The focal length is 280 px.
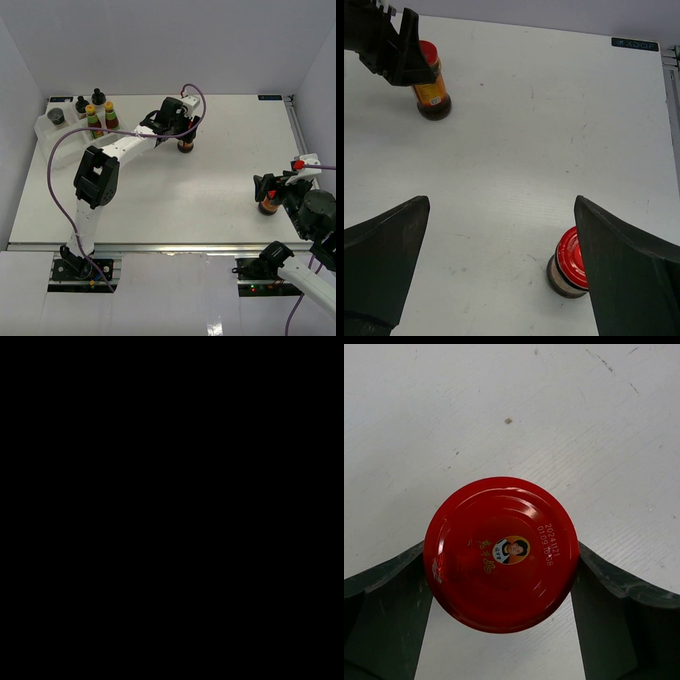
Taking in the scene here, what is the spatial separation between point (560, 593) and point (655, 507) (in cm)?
18.8

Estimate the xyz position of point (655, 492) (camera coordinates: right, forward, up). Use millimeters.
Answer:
(136, 259, 19)

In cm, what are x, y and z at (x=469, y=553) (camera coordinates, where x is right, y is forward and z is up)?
(-1.8, 11.2, -1.7)

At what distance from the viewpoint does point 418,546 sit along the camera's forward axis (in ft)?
0.427

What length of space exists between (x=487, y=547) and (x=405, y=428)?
7.30 inches

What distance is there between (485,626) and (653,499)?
0.214m

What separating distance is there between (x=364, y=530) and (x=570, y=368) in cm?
24.3

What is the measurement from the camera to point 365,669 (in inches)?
3.12

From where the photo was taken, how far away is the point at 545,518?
0.117 meters

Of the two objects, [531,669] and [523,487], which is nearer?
[523,487]

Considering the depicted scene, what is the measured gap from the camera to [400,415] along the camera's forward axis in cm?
25.0

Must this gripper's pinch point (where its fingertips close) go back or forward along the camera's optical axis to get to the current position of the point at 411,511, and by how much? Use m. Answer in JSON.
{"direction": "forward", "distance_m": 0.095}

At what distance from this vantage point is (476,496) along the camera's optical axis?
116 mm

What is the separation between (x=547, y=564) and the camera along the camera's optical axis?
0.379ft

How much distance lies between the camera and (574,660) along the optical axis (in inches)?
9.59

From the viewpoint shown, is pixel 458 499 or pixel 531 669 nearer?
pixel 458 499

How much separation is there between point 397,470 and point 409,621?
0.171 metres

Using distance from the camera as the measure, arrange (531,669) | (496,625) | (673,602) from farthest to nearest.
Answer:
(531,669) → (496,625) → (673,602)

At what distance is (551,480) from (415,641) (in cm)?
18.0

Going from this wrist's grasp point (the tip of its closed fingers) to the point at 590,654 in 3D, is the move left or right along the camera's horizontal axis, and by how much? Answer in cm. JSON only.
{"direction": "right", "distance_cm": 3.5}

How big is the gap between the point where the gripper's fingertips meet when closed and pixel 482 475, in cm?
11.6

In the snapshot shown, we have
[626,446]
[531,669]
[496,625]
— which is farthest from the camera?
[626,446]

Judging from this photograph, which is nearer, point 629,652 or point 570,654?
point 629,652

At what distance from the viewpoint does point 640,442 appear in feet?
0.859

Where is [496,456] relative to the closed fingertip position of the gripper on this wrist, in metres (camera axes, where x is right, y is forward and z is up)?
(-0.009, 0.104, 0.069)

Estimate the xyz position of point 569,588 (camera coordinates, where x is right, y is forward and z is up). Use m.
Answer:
(0.025, 0.117, -0.033)

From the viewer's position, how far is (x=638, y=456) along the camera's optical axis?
0.261 metres
